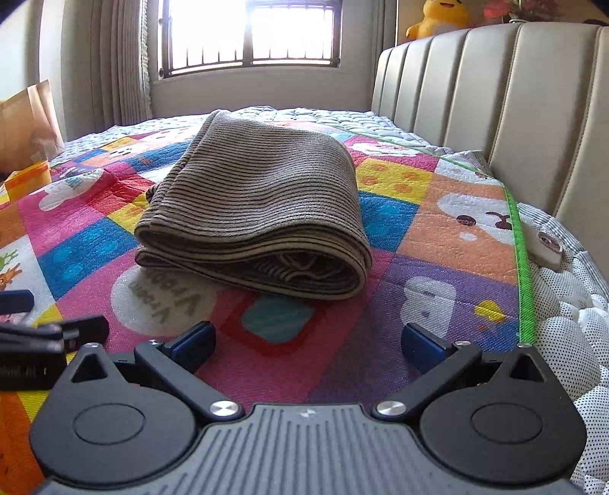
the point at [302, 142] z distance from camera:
22 centimeters
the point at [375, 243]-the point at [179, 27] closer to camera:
The point at [375, 243]
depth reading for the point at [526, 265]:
19 centimeters
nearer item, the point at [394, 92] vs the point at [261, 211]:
The point at [261, 211]
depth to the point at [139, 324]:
15 centimeters
